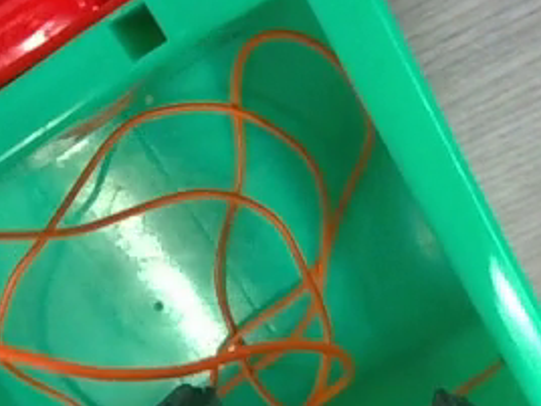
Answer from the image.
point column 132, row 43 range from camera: 130 millimetres
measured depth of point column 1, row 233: 219 millimetres
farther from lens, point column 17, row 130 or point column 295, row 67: point column 295, row 67
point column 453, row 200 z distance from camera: 130 millimetres
